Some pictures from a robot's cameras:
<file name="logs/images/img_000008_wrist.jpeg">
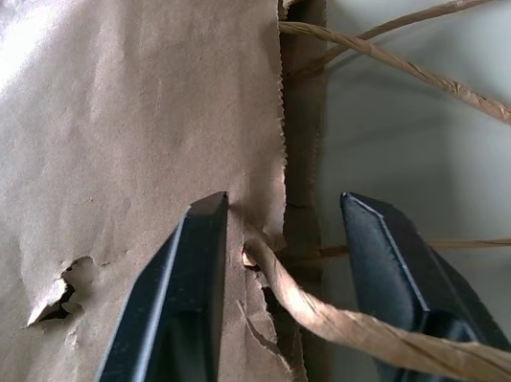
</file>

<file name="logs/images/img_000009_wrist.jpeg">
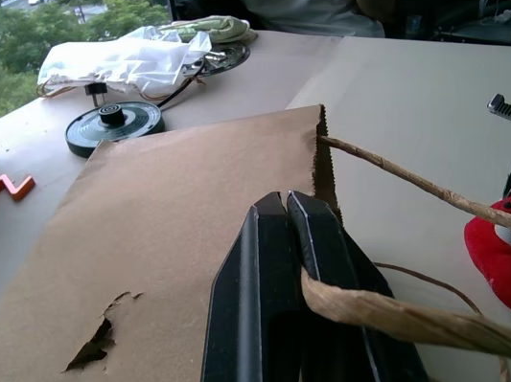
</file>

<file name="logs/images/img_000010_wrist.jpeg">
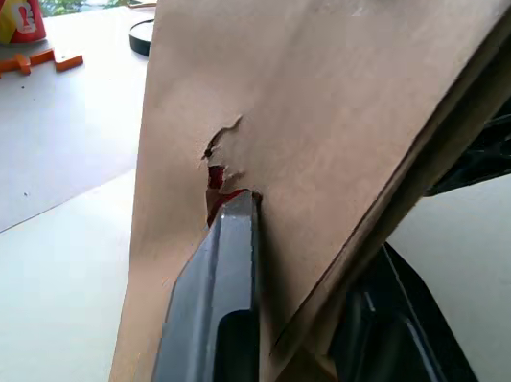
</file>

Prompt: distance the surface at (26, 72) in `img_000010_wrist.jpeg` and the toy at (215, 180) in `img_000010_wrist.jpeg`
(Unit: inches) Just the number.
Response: 12.2

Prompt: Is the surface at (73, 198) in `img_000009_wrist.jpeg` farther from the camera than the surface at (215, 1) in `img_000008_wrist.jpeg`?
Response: yes

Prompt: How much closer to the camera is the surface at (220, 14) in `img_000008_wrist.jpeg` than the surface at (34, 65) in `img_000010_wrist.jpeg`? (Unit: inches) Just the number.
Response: 8.7

